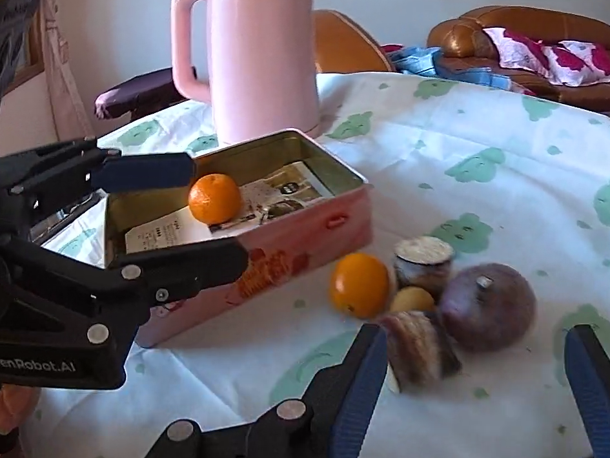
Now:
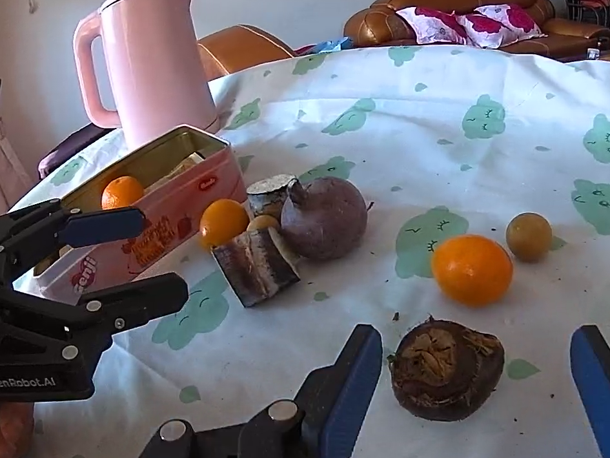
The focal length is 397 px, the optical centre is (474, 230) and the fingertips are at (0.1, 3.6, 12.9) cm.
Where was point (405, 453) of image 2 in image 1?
out of view
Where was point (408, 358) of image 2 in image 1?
out of view
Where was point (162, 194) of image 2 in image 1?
[283, 225]
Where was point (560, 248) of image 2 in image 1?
out of view
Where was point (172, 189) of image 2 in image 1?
[296, 223]
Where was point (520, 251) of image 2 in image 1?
out of view
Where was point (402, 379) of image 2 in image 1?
out of view
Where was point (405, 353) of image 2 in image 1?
out of view
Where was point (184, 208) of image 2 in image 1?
[305, 244]
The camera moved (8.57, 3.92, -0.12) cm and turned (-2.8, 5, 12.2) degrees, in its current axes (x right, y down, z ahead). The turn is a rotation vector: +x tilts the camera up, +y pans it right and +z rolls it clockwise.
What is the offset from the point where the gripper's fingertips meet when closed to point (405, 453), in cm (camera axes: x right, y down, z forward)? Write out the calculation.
In image 1: out of view, so can't triangulate
Depth by eye ~ 13.2 cm
Right of the camera ~ -2.6 cm
Down from the camera ~ 8.5 cm
Offset = (right, down, depth) - fingertips = (-2.6, 8.5, 13.2) - (0.1, 3.6, 12.9) = (-2.7, 4.9, 0.3) cm
Between the fingers? no
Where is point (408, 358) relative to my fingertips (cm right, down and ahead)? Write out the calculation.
In image 1: out of view, so can't triangulate
Depth by eye ~ 14.4 cm
Right of the camera ~ -2.5 cm
Down from the camera ~ 4.9 cm
Offset = (right, down, depth) - fingertips = (-2.5, 4.9, 14.4) - (0.1, 3.6, 12.9) = (-2.6, 1.3, 1.5) cm
Between the fingers? maybe
